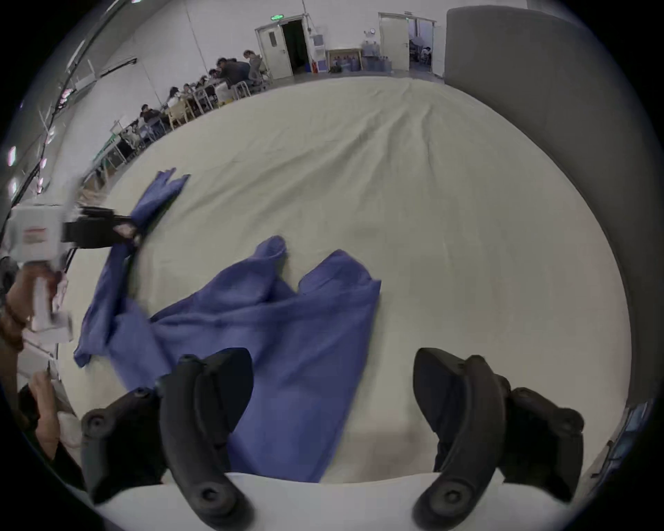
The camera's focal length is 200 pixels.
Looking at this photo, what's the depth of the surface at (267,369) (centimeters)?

13 cm

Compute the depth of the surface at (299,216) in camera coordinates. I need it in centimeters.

21 cm

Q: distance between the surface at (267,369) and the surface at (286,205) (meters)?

0.17 m

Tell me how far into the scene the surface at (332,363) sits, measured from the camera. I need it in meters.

0.13 m

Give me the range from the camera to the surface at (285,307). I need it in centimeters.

15 cm

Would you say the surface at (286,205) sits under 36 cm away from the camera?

yes

